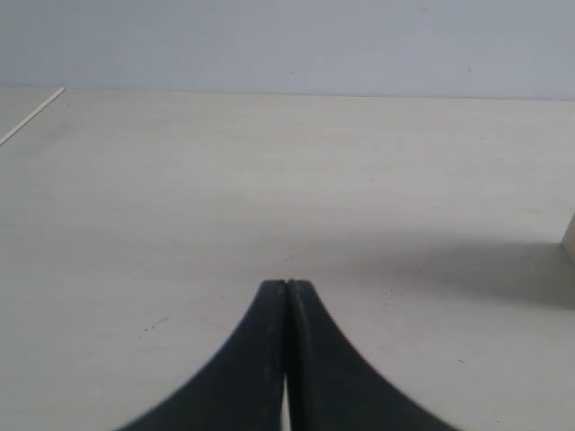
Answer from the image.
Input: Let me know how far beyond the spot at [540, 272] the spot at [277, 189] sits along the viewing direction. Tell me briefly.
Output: The spot at [277, 189] sits 9.5 cm further back.
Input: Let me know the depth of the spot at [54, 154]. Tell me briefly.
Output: Its depth is about 52.4 cm.
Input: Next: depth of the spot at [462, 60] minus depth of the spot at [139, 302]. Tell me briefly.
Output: 29.0 cm farther.
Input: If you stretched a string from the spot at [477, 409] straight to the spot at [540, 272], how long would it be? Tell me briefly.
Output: That's roughly 15.0 cm.
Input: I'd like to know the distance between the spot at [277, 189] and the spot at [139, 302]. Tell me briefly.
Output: It's about 18.4 cm.
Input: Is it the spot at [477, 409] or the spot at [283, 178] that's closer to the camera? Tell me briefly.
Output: Should be the spot at [477, 409].
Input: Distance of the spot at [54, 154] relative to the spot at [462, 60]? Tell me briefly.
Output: 55.2 cm
